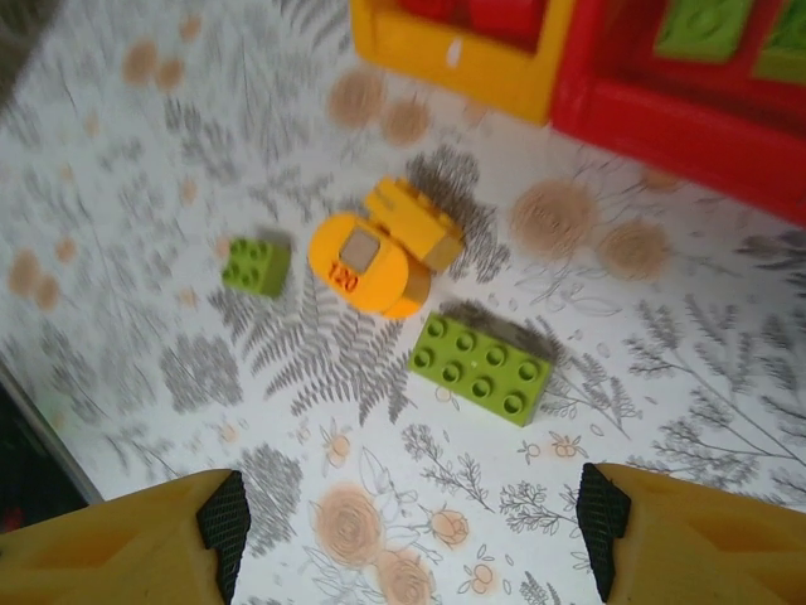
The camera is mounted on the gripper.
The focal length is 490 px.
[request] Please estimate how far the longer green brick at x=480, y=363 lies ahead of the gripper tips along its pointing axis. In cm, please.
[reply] 12.7 centimetres
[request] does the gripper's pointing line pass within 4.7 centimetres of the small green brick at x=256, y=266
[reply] No
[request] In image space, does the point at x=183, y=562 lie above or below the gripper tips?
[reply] Below
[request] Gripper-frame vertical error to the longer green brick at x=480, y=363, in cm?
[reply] Down 5.2 centimetres
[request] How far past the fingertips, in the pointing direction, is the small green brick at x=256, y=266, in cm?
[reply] 20.5 centimetres
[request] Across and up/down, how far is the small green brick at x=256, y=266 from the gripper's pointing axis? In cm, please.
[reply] Left 8.9 centimetres, then down 3.3 centimetres
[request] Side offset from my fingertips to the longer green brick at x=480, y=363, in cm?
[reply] Right 3.4 centimetres
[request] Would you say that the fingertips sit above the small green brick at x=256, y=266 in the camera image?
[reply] No
